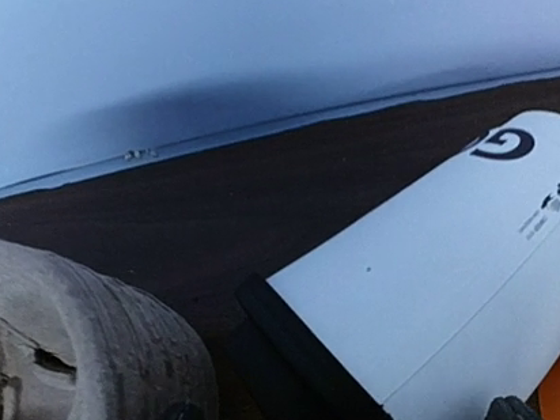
Next, the distance between the cup at pixel x=454, y=265 and the table at pixel x=142, y=224. (in cm) Answer: 17.3 cm.
Find the distance between the spot at x=533, y=275 and the camera. (in cm) Answer: 9.5 cm.
How far does the spot at x=46, y=328 sit from the spot at x=480, y=21? (in cm) Answer: 20.0 cm.
Find the depth of the cup at pixel x=454, y=265. (in cm) Answer: 9.5 cm.
what's the gap in depth from the spot at x=401, y=378 to the table at pixel x=142, y=224
(in cm) Answer: 14.3 cm.
